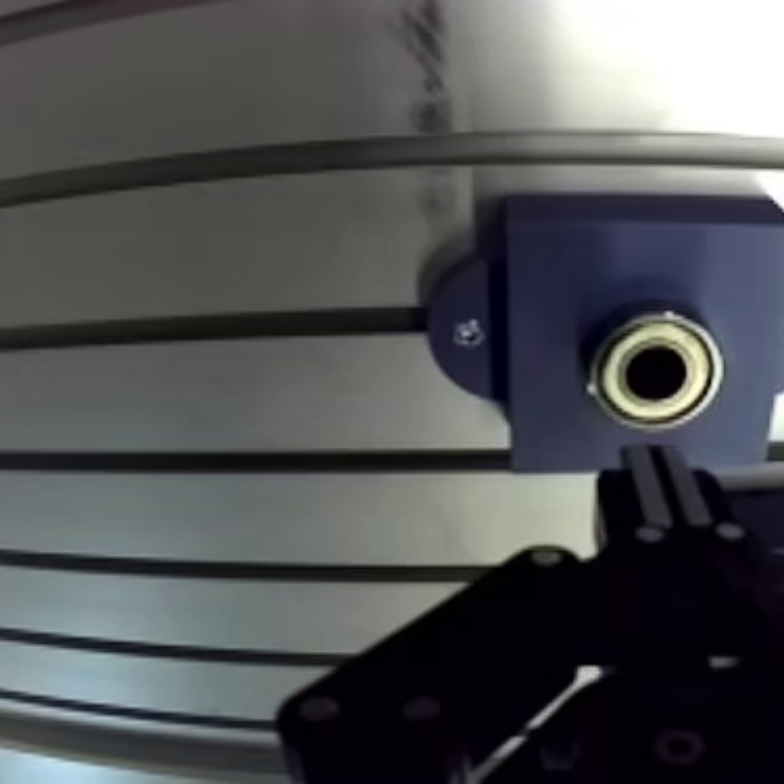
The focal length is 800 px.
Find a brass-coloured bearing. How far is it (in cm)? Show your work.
Position in the image: (659, 365)
Opposite edges: (612, 416), (702, 326)
Apparent size = √((702 - 612)² + (416 - 326)²) = 127 px
Real size ≈ 3.3 cm
Depth = focal length × real size / apparent size = 800 × 3.3 / 127 = 20.8 cm
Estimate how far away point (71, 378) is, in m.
0.237
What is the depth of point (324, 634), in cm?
29.8
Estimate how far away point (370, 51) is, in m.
0.189
